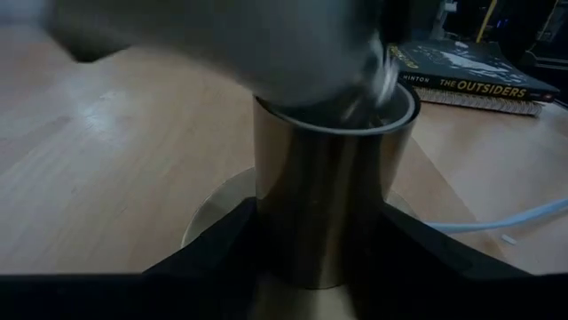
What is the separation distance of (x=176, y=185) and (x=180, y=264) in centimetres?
11.1

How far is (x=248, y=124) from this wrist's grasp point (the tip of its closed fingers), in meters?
0.14

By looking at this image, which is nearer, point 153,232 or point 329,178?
point 329,178

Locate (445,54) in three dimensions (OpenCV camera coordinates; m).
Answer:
(0.215, -0.145, 0.384)

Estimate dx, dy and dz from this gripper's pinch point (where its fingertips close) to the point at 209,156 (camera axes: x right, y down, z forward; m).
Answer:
(-0.061, -0.023, 0.079)

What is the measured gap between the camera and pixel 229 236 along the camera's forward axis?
7.4 centimetres

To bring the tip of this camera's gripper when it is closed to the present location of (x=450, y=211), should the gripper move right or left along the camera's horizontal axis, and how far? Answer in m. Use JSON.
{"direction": "right", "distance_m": 0.091}

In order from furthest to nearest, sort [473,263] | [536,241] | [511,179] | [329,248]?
[511,179] → [536,241] → [329,248] → [473,263]

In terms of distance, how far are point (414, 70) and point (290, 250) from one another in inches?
11.77

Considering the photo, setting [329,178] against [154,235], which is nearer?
[329,178]

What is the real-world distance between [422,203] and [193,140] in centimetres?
15.7

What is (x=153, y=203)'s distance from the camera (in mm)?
150

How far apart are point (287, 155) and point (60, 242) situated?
0.12 metres

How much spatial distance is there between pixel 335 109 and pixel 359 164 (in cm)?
1.3

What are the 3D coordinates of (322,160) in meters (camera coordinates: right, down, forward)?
(0.008, 0.000, 0.063)

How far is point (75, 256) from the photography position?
12.0cm

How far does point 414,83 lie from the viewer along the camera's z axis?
317mm

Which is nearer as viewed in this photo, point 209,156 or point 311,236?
point 311,236

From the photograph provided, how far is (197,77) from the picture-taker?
299 millimetres

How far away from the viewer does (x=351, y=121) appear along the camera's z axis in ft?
0.22

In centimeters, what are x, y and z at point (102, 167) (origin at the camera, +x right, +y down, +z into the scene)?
(-10.7, 0.3, 16.6)

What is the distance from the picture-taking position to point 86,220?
0.444 ft

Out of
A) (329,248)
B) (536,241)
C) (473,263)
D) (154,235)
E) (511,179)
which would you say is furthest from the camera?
(511,179)

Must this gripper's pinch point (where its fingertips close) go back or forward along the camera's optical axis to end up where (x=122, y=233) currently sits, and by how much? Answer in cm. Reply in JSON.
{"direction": "forward", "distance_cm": 2.3}

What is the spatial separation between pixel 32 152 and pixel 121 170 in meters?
0.06

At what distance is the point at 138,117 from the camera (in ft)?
0.71

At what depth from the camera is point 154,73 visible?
29.7cm
